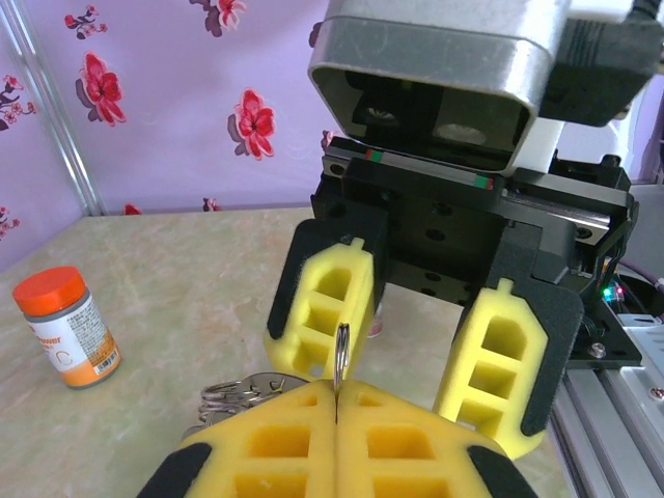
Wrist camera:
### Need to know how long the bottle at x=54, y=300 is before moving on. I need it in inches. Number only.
4.5

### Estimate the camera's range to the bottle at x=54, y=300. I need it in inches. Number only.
13.5

